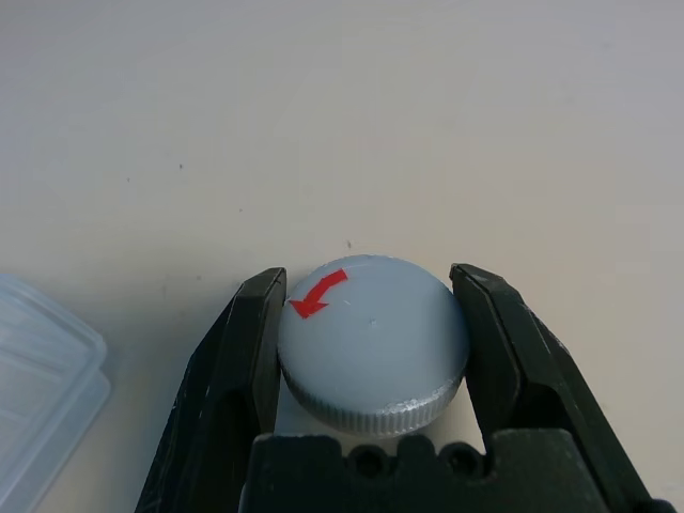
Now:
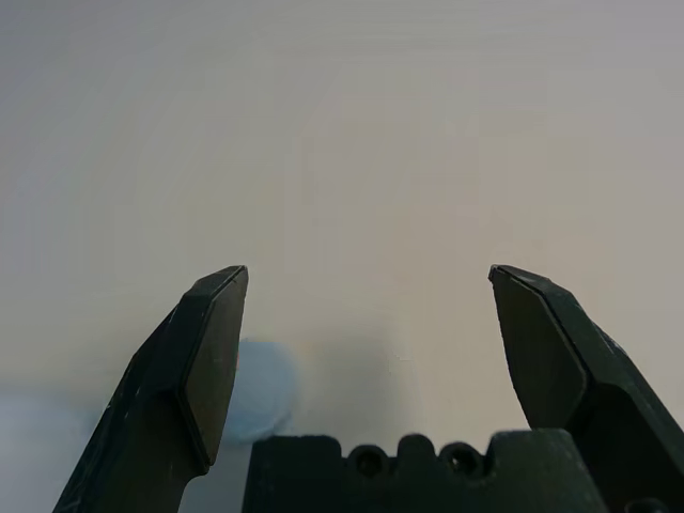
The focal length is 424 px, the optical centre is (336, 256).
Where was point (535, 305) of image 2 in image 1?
on the gripper
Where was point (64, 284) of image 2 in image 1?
[123, 158]
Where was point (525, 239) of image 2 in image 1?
out of view
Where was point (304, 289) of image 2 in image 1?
[464, 234]
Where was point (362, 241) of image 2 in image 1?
[551, 190]
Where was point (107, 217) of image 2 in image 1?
[192, 93]
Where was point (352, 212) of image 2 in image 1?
[532, 150]
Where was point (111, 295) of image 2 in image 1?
[183, 184]
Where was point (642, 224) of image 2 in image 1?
out of view
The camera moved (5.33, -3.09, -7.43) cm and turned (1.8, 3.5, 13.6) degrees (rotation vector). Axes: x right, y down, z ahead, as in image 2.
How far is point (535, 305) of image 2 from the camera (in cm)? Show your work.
In image 1: it moves with the camera, so can't triangulate
Estimated depth ≈ 10.0 cm
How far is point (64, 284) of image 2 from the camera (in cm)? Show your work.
In image 1: (123, 158)
Lens distortion: small
With the camera's turn undone = (123, 158) rotated by (-1.8, -3.5, -13.6) degrees = (75, 226)
Parallax in y = 226 - 284 = -58 px
Pixels from centre = 226 - 256 = -30 px
Depth = (focal length × move down - pixels from centre × move ahead) / parallax = (424 × (-3.09) - (-30) × (-7.43)) / (-58) = (-1310.16 - 222.9) / (-58) = -1533.06 / (-58) = 26.4 cm
